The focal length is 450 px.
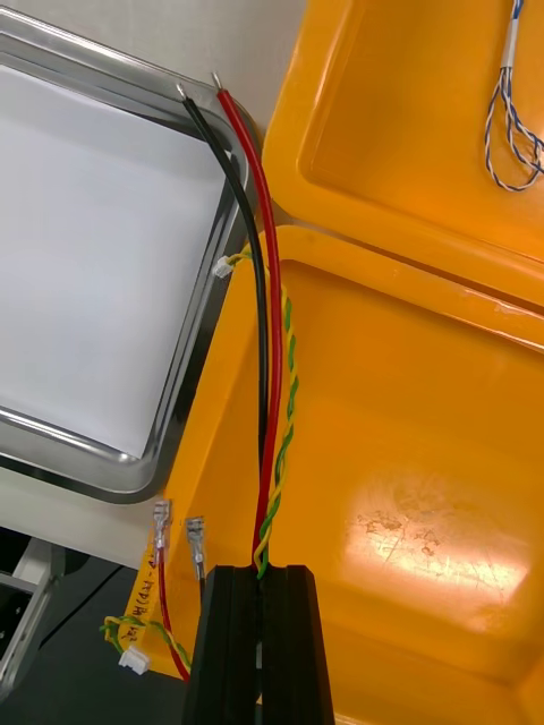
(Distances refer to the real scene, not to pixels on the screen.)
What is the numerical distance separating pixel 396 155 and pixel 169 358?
180 millimetres

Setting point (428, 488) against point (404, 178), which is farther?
point (428, 488)

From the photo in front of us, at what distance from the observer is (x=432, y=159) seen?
0.785ft

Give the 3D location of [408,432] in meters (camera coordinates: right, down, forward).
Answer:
(0.097, 0.047, 0.297)

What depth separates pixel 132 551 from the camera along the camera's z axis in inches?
14.15

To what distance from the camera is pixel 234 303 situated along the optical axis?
209mm

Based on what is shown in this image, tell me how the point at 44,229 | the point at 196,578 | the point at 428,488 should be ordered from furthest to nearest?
the point at 196,578 → the point at 428,488 → the point at 44,229

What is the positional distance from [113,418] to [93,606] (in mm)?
699

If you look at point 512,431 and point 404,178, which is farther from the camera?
point 512,431

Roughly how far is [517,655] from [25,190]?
19.58 inches

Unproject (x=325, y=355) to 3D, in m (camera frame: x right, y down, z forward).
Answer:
(0.040, -0.004, 0.283)

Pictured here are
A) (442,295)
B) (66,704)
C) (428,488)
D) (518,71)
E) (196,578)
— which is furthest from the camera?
(66,704)

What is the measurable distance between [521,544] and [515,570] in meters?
0.025

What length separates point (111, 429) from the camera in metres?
0.316

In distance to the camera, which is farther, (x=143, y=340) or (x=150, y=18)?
(x=143, y=340)

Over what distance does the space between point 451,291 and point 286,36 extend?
0.156m

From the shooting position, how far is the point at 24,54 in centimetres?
22.3

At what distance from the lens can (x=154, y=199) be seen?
25.7cm

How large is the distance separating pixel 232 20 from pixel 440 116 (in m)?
0.118

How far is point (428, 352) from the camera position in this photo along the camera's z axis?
0.909 feet

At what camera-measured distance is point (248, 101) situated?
0.785 ft

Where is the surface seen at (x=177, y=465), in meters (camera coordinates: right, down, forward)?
(-0.046, 0.056, 0.244)

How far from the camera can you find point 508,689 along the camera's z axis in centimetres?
37.0
